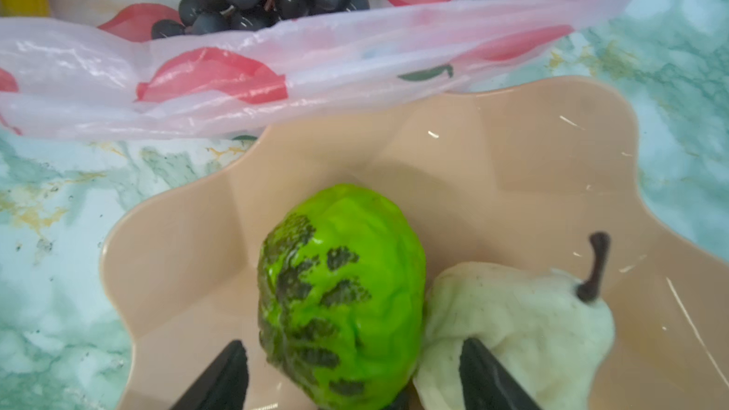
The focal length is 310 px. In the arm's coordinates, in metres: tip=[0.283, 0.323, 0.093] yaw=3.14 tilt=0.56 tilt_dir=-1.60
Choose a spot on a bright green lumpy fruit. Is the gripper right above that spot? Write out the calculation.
Bright green lumpy fruit: at (344, 294)
Going straight down, the gripper lands at: (346, 357)
Error right in the picture ≈ 0.000 m
Error up in the picture ≈ 0.019 m
Picture right, in the arm's axes = (cos(yaw), sin(yaw)) = (cos(3.14), sin(3.14)) = (-1.000, 0.002)
Picture up, in the arm's axes = (-sin(yaw), cos(yaw)) = (-0.002, -1.000)
Move = error right × picture right + error up × picture up = 0.000 × (-1.000, 0.002) + 0.019 × (-0.002, -1.000) = (0.000, -0.019) m
Goal = tip + move = (0.283, 0.323) + (0.000, -0.019) = (0.283, 0.304) m
Distance to move = √(0.000² + (-0.019)²) = 0.019 m
Lined up (within 0.02 m)? 0.019 < 0.02, so yes
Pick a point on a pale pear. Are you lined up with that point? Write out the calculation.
Pale pear: at (522, 327)
Going straight down, the gripper lands at: (346, 357)
Error right in the picture ≈ 0.056 m
Error up in the picture ≈ 0.007 m
Picture right, in the arm's axes = (cos(yaw), sin(yaw)) = (cos(3.14), sin(3.14)) = (-1.000, 0.002)
Picture up, in the arm's axes = (-sin(yaw), cos(yaw)) = (-0.002, -1.000)
Move = error right × picture right + error up × picture up = 0.056 × (-1.000, 0.002) + 0.007 × (-0.002, -1.000) = (-0.056, -0.007) m
Goal = tip + move = (0.283, 0.323) + (-0.056, -0.007) = (0.227, 0.316) m
Distance to move = √((-0.056)² + (-0.007)²) = 0.056 m
Lined up (within 0.02 m)? 0.056 ≥ 0.02, so no
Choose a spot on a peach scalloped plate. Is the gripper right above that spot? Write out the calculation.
Peach scalloped plate: at (508, 158)
Going straight down, the gripper lands at: (346, 357)
Error right in the picture ≈ 0.072 m
Error up in the picture ≈ 0.063 m
Picture right, in the arm's axes = (cos(yaw), sin(yaw)) = (cos(3.14), sin(3.14)) = (-1.000, 0.002)
Picture up, in the arm's axes = (-sin(yaw), cos(yaw)) = (-0.002, -1.000)
Move = error right × picture right + error up × picture up = 0.072 × (-1.000, 0.002) + 0.063 × (-0.002, -1.000) = (-0.072, -0.063) m
Goal = tip + move = (0.283, 0.323) + (-0.072, -0.063) = (0.211, 0.260) m
Distance to move = √((-0.072)² + (-0.063)²) = 0.096 m
Lined up (within 0.02 m)? 0.096 ≥ 0.02, so no
